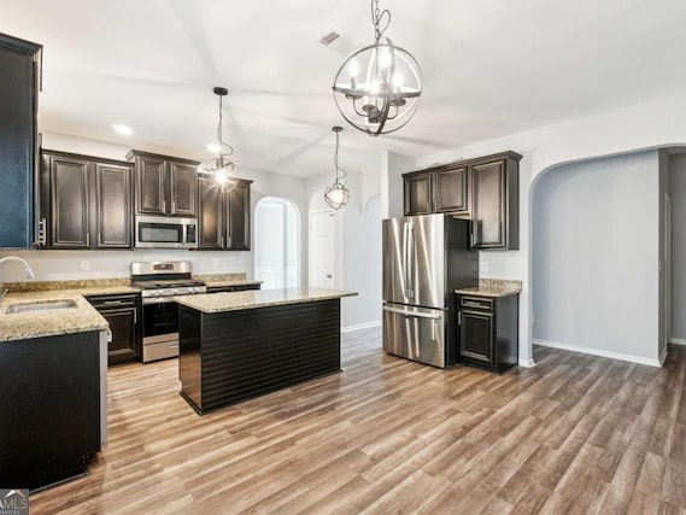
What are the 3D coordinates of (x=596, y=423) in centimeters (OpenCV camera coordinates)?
(201, 132, 285)

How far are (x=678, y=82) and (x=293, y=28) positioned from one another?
3.29 metres

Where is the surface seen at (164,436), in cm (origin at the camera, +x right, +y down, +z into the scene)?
(-132, 132, 261)

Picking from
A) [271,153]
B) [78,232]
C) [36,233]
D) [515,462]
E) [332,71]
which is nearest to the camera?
[36,233]

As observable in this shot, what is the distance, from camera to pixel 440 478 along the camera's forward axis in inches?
85.1

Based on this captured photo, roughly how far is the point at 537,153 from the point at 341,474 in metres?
3.99

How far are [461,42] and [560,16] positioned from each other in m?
0.58

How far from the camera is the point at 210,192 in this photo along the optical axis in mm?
5096

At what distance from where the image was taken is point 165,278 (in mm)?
4996

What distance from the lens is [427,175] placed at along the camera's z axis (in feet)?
16.0

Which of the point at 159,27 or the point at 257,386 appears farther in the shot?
the point at 257,386

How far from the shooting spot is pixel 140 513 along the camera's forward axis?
6.01ft

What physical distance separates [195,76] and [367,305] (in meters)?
4.52

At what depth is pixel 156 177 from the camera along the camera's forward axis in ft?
15.0

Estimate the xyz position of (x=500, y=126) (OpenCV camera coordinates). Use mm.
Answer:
(1812, -1510, 4119)

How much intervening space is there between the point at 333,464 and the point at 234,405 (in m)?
1.21

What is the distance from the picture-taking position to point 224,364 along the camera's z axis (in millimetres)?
3072

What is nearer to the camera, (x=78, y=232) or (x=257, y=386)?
(x=257, y=386)

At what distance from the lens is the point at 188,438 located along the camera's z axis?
8.45 feet

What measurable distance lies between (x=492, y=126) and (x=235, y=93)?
2.84 meters

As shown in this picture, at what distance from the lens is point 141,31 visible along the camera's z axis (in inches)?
92.1

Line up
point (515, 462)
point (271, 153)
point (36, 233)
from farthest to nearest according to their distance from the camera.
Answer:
point (271, 153) → point (515, 462) → point (36, 233)

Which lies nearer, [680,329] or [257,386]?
[257,386]
